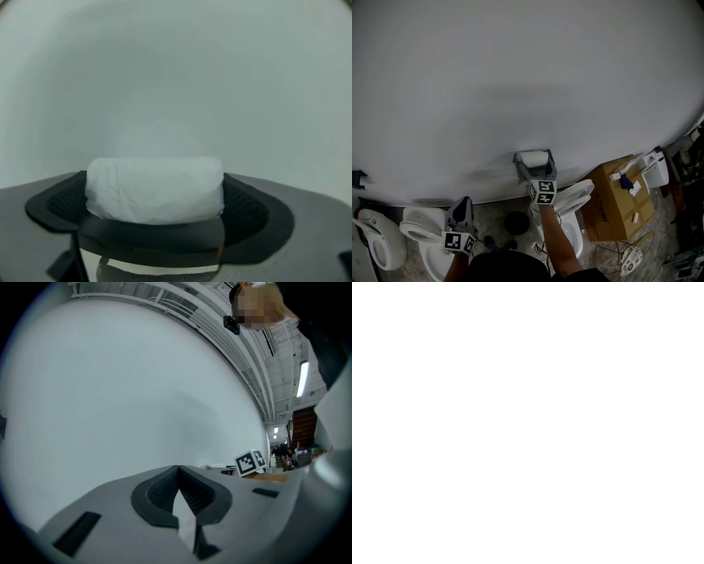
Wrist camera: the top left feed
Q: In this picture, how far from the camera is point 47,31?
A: 12.4 cm
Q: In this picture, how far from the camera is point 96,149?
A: 16.5 cm
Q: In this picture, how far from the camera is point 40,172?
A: 16.1 cm
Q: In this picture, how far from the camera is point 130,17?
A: 14.7 cm
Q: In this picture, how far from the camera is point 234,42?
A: 16.9 cm
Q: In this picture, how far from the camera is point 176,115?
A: 17.0 cm
